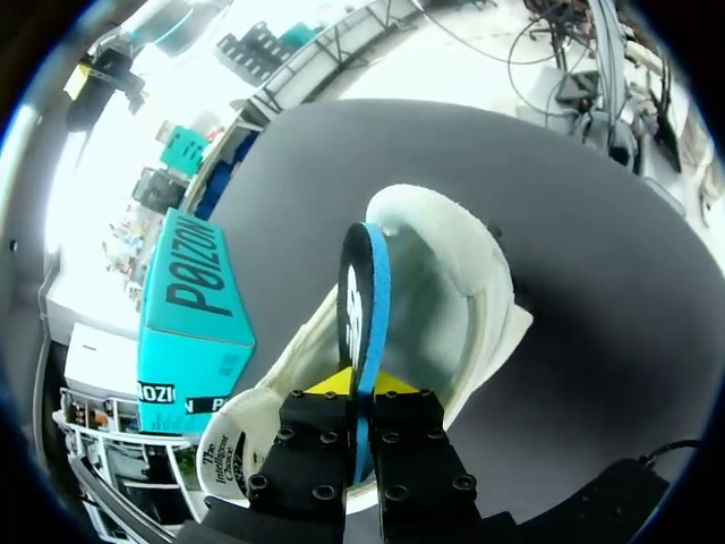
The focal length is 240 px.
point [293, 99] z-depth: 224.4 cm
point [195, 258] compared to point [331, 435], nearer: point [331, 435]
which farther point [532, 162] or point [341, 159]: point [341, 159]
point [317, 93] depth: 236.0 cm
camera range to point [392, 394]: 8.5 cm
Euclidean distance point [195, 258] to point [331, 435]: 40.7 cm
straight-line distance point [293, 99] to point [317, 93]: 33.7 cm
